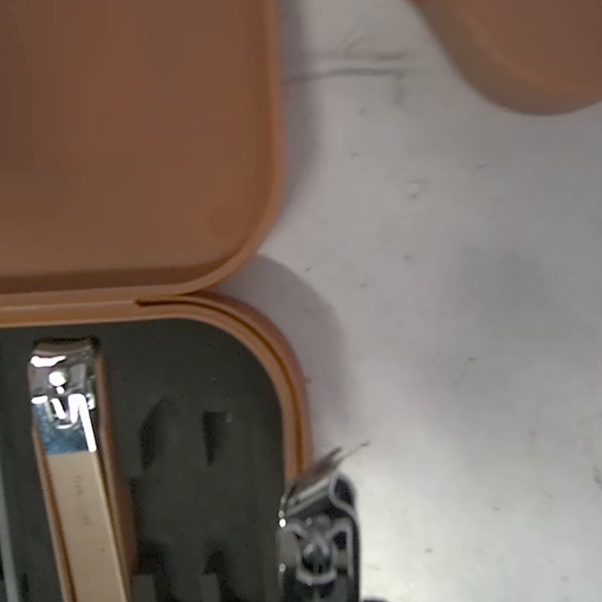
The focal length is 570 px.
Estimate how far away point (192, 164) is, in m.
0.137
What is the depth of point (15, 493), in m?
0.148
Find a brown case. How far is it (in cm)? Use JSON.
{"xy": [62, 23], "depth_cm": 14.0}
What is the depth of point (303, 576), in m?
0.087
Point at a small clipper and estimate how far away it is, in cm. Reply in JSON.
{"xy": [90, 526], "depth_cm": 14.4}
